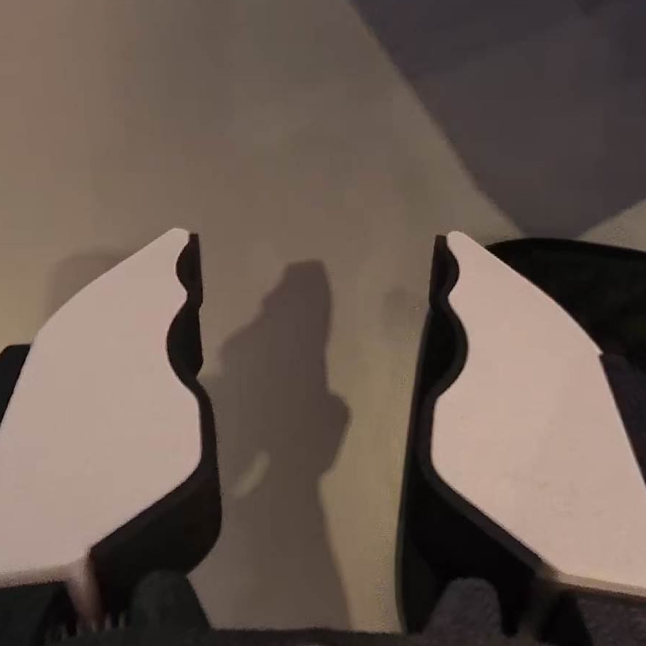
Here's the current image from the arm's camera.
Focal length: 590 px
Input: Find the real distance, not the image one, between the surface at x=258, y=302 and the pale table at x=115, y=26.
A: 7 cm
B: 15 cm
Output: B
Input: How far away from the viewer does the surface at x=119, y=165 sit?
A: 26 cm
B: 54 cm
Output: A
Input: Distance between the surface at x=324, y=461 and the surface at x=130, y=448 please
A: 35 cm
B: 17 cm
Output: B
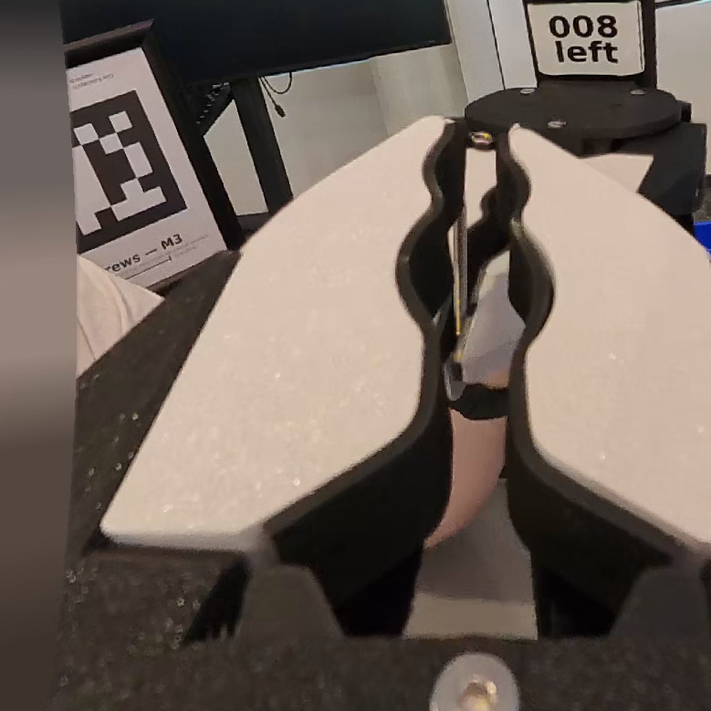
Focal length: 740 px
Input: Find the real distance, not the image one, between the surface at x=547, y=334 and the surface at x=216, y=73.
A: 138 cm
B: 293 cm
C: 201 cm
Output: C
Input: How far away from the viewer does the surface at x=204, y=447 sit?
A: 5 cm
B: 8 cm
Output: B
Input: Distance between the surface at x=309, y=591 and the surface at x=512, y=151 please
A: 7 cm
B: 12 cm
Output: A
